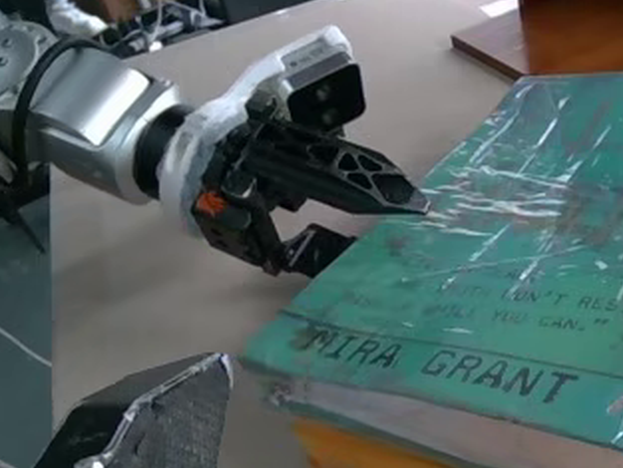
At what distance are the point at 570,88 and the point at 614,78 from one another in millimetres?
21

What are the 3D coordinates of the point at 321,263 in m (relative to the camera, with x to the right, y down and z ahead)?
(0.005, 0.014, 0.366)

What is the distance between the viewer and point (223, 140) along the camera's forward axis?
0.352 meters

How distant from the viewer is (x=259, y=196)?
13.58 inches

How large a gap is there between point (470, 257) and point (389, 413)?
0.235ft

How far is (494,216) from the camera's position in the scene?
30.7 centimetres

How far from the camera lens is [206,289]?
0.421 m

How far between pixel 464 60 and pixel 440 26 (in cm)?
7.3

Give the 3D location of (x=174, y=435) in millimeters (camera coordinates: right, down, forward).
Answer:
(-14, 21, 85)

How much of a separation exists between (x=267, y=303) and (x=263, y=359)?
10.8 cm

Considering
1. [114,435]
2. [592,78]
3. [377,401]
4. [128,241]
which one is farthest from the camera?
[128,241]

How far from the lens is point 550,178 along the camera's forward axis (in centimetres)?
31.5

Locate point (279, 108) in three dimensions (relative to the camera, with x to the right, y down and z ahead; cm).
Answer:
(-1.3, -5.6, 36.2)

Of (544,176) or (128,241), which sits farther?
(128,241)

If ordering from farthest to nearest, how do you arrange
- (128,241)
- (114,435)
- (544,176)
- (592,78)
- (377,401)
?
(128,241)
(592,78)
(544,176)
(377,401)
(114,435)

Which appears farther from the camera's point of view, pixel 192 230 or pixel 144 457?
pixel 192 230

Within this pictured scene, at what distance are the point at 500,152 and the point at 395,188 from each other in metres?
0.054

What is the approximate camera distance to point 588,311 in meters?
0.238

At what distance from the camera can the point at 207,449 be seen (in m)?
0.094

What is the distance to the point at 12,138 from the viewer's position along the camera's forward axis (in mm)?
384

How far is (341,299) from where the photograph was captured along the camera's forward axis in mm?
300

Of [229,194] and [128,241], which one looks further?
[128,241]

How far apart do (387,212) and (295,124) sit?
0.059m
